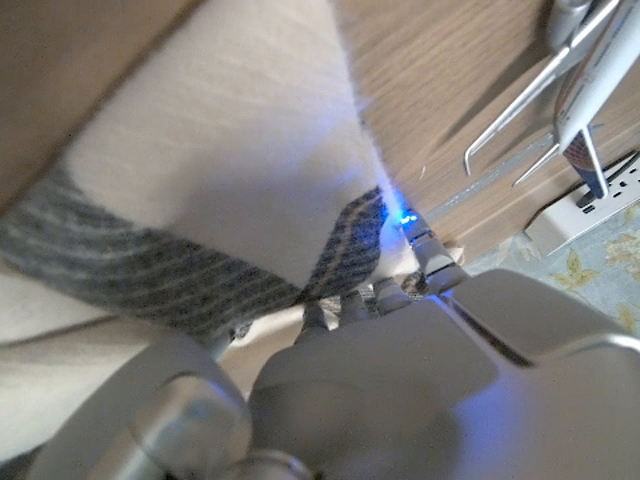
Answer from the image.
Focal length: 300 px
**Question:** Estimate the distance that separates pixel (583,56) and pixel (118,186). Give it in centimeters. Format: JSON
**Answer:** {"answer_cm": 16.6}

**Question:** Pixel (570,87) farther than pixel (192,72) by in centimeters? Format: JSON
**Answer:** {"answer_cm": 6.4}

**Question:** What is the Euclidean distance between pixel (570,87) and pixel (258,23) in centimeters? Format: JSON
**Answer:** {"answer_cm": 13.9}

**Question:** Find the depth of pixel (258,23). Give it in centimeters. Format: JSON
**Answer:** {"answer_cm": 6.4}

